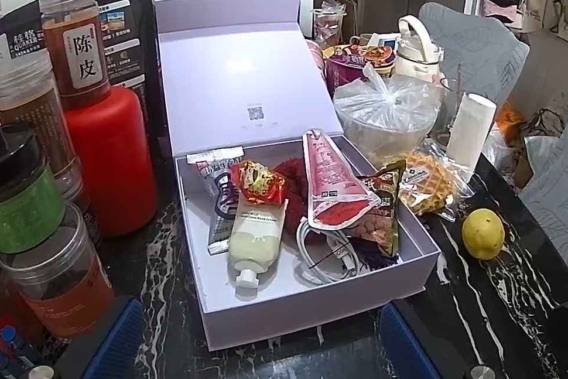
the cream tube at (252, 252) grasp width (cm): 5
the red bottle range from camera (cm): 32
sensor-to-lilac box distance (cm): 47
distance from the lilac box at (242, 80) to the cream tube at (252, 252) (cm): 25
